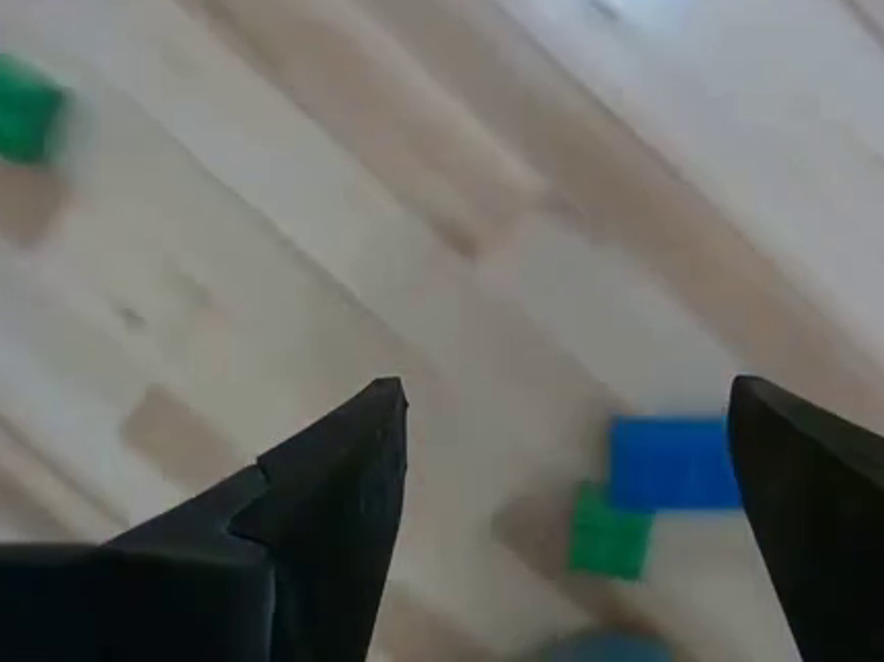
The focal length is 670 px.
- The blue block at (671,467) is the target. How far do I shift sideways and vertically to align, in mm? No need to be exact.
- Adjust 54 millimetres to the right and 93 millimetres down.
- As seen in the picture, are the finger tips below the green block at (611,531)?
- No.
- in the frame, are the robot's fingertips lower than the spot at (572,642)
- No.
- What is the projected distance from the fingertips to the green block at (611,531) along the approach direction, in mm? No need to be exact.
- Approx. 122 millimetres.
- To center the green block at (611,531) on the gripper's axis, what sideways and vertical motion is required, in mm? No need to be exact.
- The sideways and vertical offset from the gripper's axis to the green block at (611,531) is 34 millimetres to the right and 126 millimetres down.
